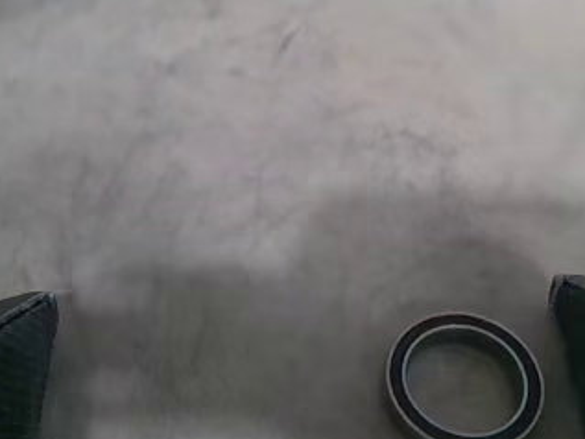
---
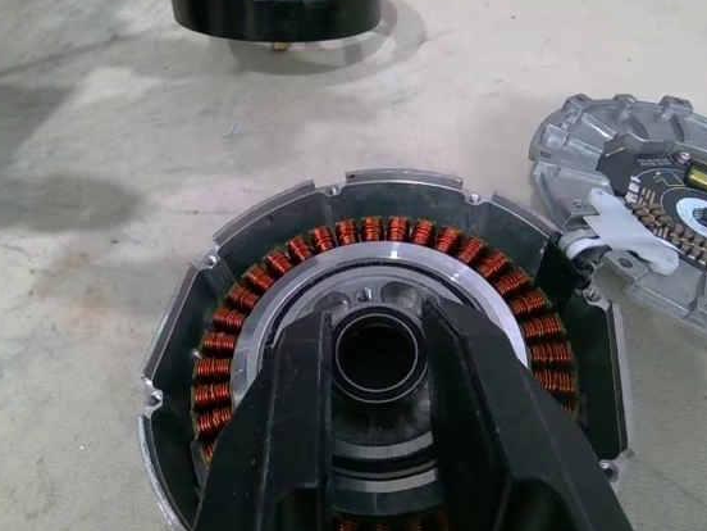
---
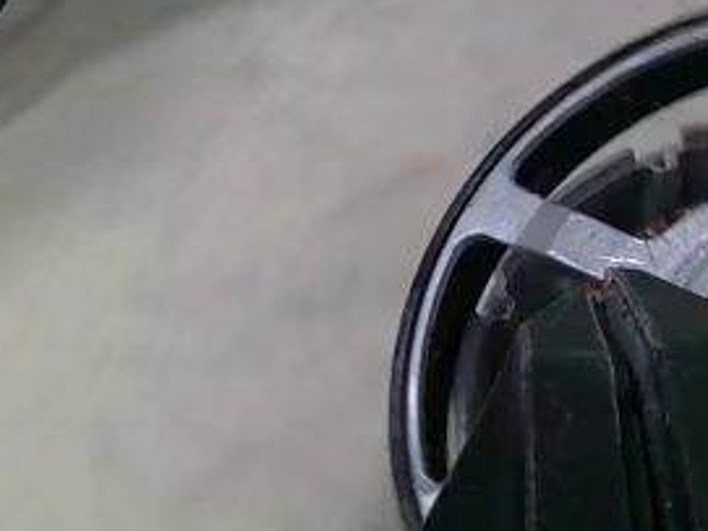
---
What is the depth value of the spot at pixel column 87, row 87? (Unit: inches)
9.9in
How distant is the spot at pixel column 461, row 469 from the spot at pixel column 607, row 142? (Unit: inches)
2.4in
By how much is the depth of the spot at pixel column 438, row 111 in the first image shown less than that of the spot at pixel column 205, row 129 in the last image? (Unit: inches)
3.6in
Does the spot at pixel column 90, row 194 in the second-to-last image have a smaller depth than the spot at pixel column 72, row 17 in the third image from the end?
nope
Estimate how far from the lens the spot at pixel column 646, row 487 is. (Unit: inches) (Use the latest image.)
2.6in
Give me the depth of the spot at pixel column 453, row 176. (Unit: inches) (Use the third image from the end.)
5.0in
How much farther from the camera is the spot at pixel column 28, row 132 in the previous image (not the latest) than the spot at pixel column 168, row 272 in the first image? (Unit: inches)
3.6in
